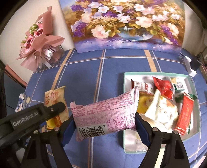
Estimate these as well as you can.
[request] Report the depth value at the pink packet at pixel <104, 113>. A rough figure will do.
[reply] 0.10 meters
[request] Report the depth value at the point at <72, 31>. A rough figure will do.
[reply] 0.29 meters
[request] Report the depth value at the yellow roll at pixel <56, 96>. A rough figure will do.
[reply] 0.13 meters
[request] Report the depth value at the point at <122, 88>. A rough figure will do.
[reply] 0.25 meters
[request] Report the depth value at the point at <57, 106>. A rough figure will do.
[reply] 0.11 meters
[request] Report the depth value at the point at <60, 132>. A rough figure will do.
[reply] 0.07 meters
